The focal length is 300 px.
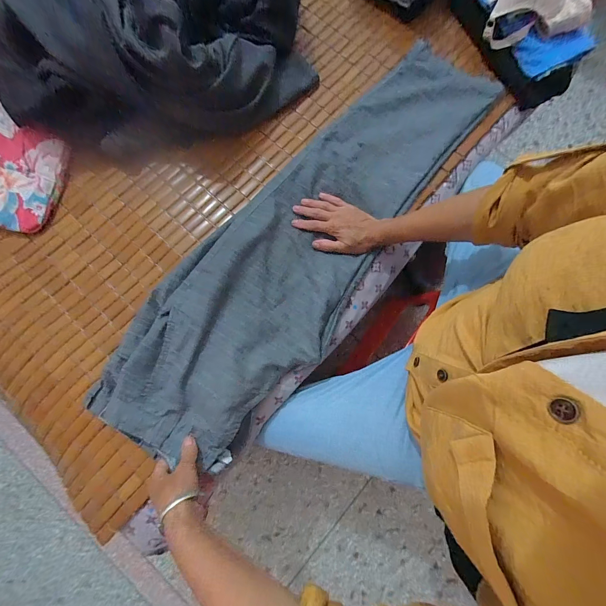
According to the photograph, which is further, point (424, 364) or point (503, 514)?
point (424, 364)

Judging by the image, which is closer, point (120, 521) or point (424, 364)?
point (424, 364)

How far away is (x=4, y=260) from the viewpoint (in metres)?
0.530

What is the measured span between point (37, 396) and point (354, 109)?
30.21 inches

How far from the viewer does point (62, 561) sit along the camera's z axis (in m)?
0.852

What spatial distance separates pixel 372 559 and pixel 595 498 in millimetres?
957

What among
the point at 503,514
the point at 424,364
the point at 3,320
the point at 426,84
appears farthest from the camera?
the point at 426,84

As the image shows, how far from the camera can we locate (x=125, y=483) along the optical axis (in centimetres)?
46.0

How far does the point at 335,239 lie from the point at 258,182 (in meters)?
0.200

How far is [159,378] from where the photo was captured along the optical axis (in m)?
0.453

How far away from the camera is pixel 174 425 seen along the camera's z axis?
44.0cm

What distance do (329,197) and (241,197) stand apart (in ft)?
0.551

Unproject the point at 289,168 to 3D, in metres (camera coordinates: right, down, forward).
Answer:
(-0.026, -0.255, 0.560)

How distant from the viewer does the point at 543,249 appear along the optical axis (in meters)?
0.233

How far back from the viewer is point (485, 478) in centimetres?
17.9

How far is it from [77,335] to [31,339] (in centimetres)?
7.8

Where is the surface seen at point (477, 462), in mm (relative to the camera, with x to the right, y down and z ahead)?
(110, 100, 186)

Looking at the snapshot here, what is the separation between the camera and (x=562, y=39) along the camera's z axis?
0.573 m

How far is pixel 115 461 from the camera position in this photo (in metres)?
0.467

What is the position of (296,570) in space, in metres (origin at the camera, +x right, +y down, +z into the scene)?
(-0.017, 0.753, 0.833)

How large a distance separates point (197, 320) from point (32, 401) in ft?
1.016

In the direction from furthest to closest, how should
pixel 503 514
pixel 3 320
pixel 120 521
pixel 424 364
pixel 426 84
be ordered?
pixel 426 84
pixel 3 320
pixel 120 521
pixel 424 364
pixel 503 514

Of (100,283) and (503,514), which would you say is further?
(100,283)
